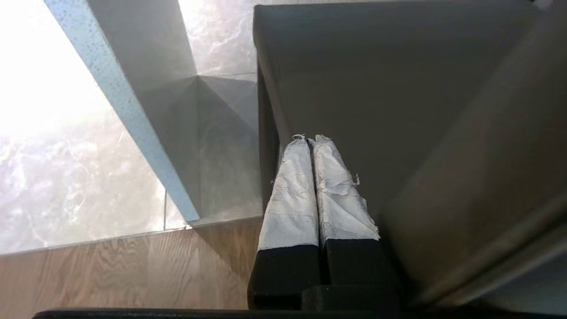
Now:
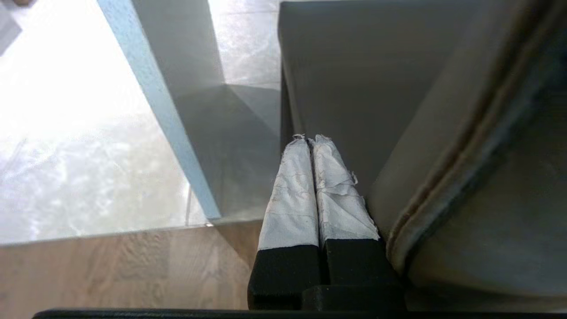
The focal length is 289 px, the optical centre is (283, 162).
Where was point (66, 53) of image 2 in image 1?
[13, 40]
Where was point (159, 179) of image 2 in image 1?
[131, 181]
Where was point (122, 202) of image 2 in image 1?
[92, 208]
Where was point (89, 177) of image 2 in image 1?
[52, 182]
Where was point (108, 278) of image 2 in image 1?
[83, 290]
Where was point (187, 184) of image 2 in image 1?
[161, 186]
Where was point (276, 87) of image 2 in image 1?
[252, 79]
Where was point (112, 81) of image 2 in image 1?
[71, 73]
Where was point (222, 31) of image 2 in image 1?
[190, 16]
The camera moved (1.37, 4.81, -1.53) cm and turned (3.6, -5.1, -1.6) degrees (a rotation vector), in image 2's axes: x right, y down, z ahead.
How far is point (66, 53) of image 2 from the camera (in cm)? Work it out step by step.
Same point in image 1: (13, 40)
Lens distortion: small
With the camera's turn undone = (13, 40) rotated by (-3.6, 5.1, 1.6) degrees = (66, 62)
Disparity in y = 62 - 53 = 9 px, too small to triangulate
Depth by eye: about 132.7 cm
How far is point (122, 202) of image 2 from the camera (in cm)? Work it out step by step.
Same point in image 1: (92, 208)
Lens distortion: small
With the camera's turn undone = (92, 208) rotated by (-3.6, 5.1, 1.6) degrees = (124, 219)
Disparity in y = 219 - 202 = 17 px
Pixels from centre = 219 - 162 = 57 px
Depth = (focal length * move down - pixels from centre * move ahead) / disparity = (289 * 4.81 - 57 * (-1.53)) / 17 = (1390.09 - (-87.21)) / 17 = 1477.3 / 17 = 86.9 cm
